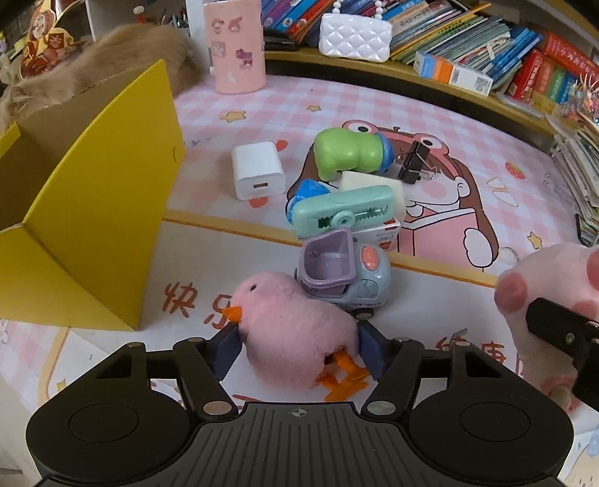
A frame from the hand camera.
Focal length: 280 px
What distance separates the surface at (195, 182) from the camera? 256 mm
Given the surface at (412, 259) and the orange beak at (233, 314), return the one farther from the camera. the surface at (412, 259)
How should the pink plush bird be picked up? Squeeze its soft body gently from both sides and lift it slowly.
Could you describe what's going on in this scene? A black gripper is positioned around a pink plush bird on a table with a pink checked, cartoon-printed cover. Small toys and a white charger-like block sit behind it, with a yellow box on the left and another pink plush on the right. Books and a white quilted bag line a curved shelf at the back.
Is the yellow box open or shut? The yellow box is open.
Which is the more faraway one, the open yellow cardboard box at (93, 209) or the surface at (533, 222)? the surface at (533, 222)
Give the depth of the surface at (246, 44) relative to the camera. 315 mm
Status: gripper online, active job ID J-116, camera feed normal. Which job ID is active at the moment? J-116
